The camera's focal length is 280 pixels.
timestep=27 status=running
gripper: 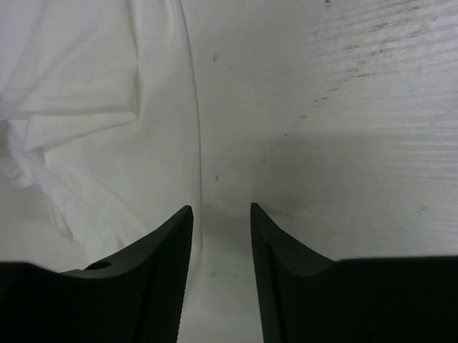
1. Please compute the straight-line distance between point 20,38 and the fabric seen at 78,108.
approx. 7.5 centimeters
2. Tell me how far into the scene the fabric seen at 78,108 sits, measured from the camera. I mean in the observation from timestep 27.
approx. 19.6 centimeters
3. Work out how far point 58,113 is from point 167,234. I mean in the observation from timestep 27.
approx. 16.2 centimeters
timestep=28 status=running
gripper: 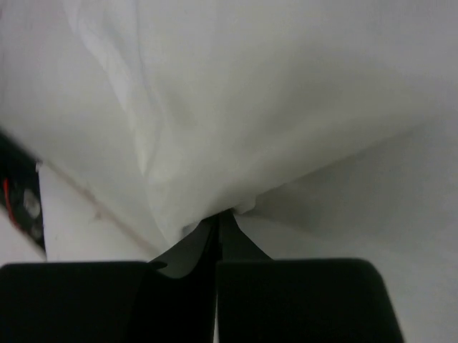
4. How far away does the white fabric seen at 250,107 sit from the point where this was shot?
approx. 13.2 centimeters
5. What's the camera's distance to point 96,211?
approx. 23.0 centimeters
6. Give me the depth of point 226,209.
approx. 14.0 centimeters
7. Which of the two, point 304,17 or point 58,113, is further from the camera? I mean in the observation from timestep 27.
point 58,113
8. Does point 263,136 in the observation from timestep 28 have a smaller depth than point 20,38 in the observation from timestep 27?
yes
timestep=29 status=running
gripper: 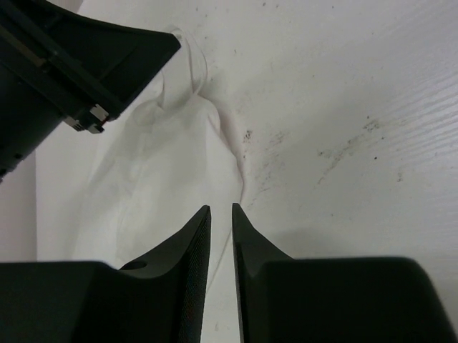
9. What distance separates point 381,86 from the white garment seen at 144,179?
approx. 27.4 centimeters
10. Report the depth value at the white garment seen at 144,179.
approx. 34.8 centimeters
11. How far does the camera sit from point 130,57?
approx. 19.8 centimeters
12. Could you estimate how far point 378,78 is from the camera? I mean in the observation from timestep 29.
approx. 16.7 centimeters
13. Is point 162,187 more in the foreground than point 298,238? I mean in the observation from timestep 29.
no
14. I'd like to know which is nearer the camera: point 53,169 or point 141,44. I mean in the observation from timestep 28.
point 141,44
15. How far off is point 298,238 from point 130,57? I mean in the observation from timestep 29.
approx. 17.5 centimeters
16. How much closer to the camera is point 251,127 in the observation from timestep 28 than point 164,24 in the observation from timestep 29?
20.2 centimeters
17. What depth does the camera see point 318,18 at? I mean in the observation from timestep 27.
approx. 12.1 centimeters
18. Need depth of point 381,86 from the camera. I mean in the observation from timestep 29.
approx. 16.5 centimeters
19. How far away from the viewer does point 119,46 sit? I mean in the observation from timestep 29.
approx. 19.4 centimeters
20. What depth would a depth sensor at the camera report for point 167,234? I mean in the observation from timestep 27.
approx. 10.1 centimeters
